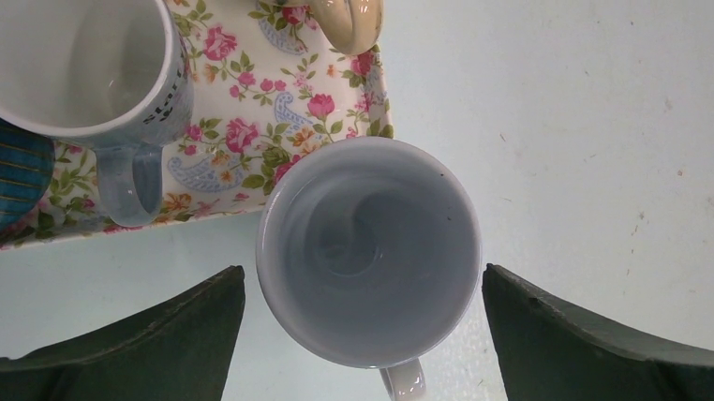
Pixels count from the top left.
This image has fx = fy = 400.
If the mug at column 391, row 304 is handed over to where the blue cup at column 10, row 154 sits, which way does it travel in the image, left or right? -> Left
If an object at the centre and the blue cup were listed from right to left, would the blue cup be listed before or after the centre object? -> After
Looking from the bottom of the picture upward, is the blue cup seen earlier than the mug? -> No
